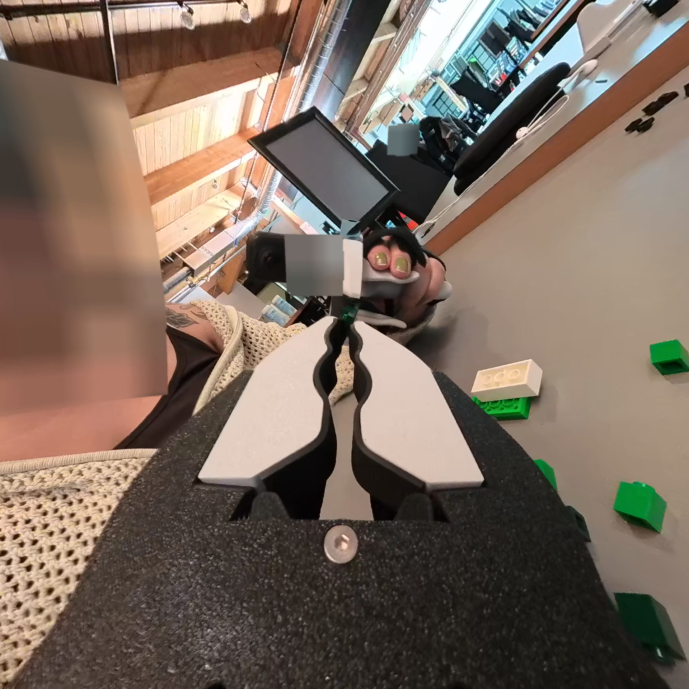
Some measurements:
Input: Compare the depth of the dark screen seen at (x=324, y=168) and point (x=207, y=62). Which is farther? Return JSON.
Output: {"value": "point (x=207, y=62)"}
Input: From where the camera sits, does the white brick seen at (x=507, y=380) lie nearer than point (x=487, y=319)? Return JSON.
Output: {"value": true}
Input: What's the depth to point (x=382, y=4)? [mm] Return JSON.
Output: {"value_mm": 3660}
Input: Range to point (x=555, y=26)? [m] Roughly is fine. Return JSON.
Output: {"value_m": 1.68}
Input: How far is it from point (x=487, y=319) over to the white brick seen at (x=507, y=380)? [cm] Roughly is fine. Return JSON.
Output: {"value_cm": 10}
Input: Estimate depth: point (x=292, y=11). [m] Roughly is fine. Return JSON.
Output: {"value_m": 4.03}
